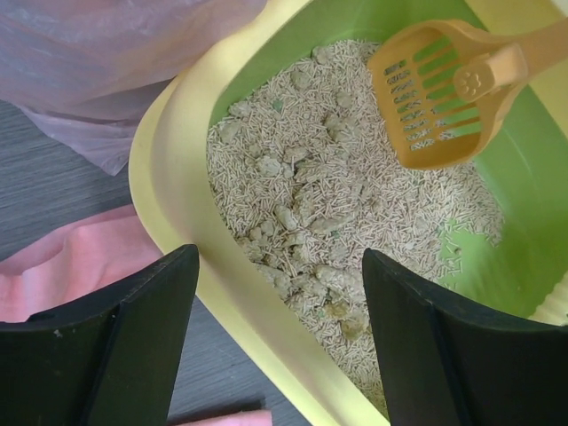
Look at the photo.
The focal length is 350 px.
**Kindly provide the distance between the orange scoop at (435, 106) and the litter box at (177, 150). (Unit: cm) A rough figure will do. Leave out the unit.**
20

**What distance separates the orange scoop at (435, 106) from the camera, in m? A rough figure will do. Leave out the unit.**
0.25

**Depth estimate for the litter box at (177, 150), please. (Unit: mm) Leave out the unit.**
132

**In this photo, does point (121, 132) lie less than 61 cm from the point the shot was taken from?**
yes

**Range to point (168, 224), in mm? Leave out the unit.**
199

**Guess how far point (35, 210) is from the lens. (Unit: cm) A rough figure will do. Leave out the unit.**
26

